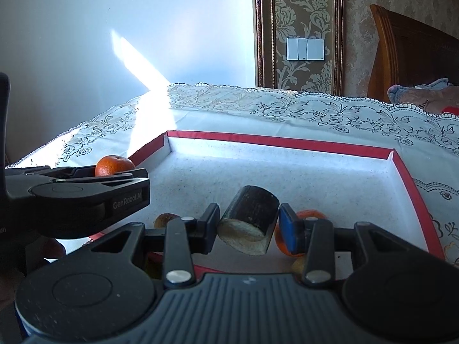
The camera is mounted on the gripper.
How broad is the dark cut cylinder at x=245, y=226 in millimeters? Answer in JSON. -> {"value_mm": 28}
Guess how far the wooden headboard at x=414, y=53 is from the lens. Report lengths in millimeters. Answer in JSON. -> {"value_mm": 998}
